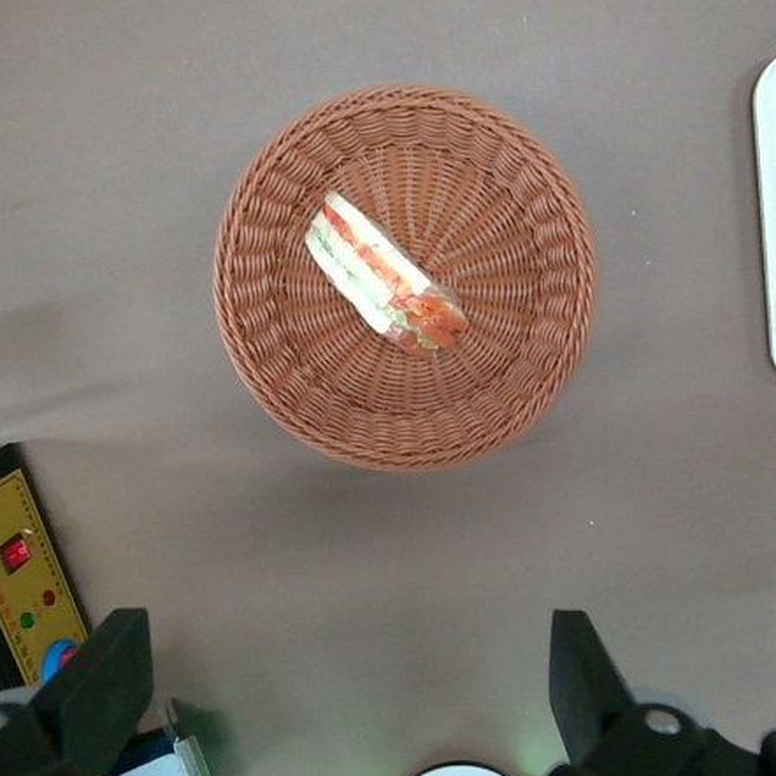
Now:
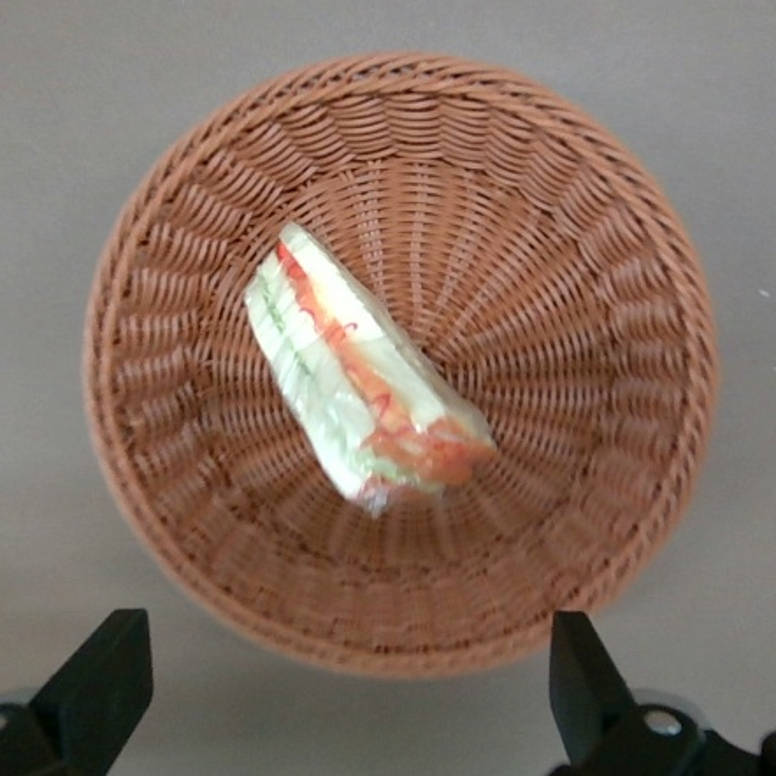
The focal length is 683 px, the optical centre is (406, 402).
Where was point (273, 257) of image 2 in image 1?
[321, 213]
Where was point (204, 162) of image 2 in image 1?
[279, 158]
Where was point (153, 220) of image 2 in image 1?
[251, 195]
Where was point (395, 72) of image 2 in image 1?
[389, 96]
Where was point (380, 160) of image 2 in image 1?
[382, 148]
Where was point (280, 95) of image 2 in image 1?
[322, 115]
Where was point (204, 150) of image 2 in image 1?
[279, 151]
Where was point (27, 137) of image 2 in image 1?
[159, 151]
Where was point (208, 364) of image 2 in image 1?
[283, 286]
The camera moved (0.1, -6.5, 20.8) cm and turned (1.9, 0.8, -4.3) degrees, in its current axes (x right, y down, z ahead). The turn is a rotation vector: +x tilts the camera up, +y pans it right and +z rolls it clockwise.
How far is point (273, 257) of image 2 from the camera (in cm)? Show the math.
Same point in image 1: (321, 213)
Lens distortion: small
Corrected for the turn = (321, 213) rotated by (-1.9, -0.8, 4.3) degrees = (326, 231)
Shift in x = 326 - 273 = 53 px
Pixels from centre = 326 - 406 = -80 px
Depth = (focal length * move right - pixels from centre * move ahead) / shift = (683 * 0.1 - (-80) * 20.8) / 53 = (68.3 - (-1664)) / 53 = 1732.3 / 53 = 32.7 cm
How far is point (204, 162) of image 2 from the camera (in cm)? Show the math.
Same point in image 1: (279, 158)
Lens distortion: small
Corrected for the turn = (279, 158) rotated by (-1.9, -0.8, 4.3) degrees = (288, 174)
Shift in x = 288 - 204 = 84 px
Pixels from centre = 288 - 406 = -118 px
Depth = (focal length * move right - pixels from centre * move ahead) / shift = (683 * 0.1 - (-118) * 20.8) / 84 = (68.3 - (-2454.4)) / 84 = 2522.7 / 84 = 30.0 cm
